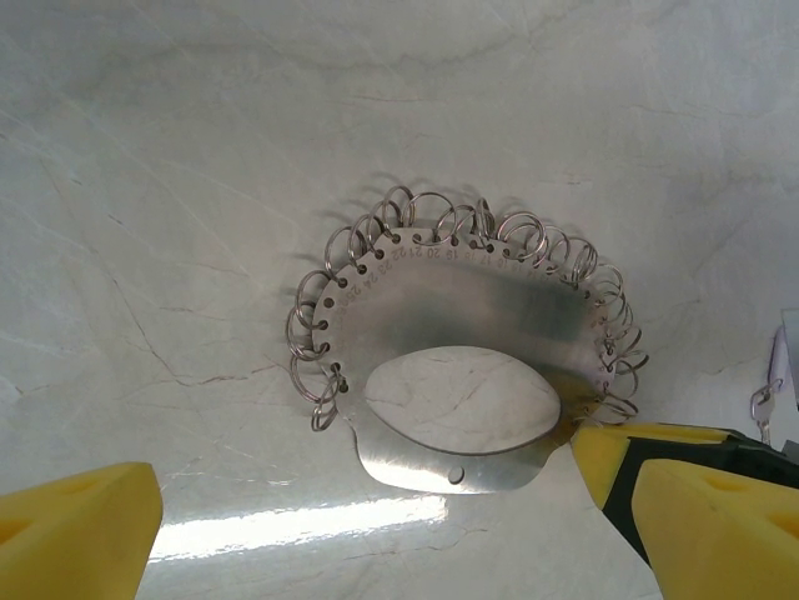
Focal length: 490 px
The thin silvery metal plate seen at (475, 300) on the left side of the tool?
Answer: no
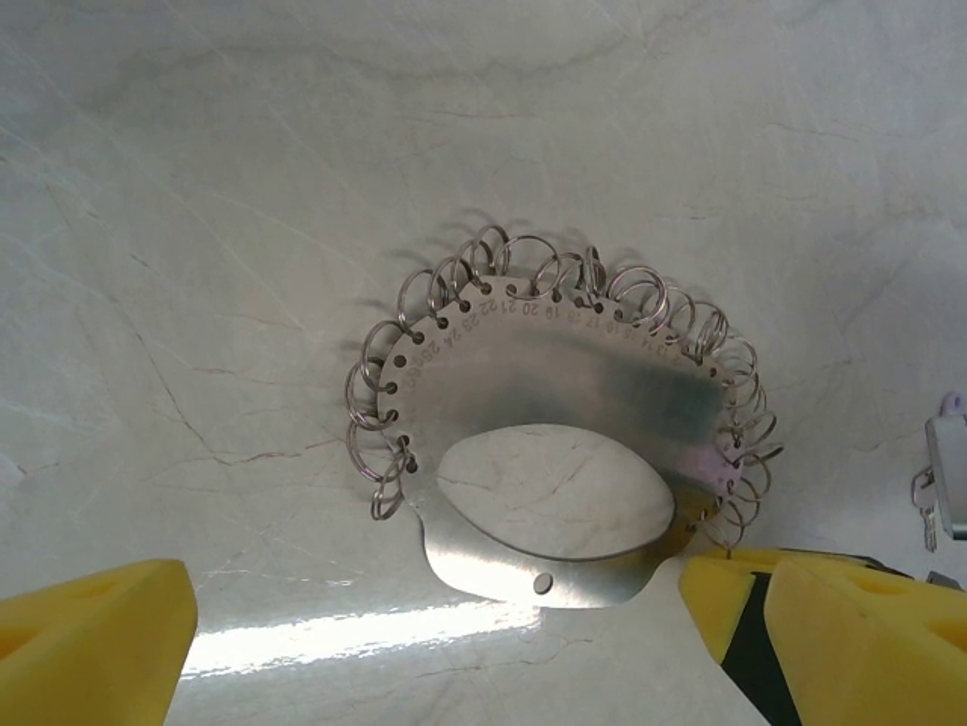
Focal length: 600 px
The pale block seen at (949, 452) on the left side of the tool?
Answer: no
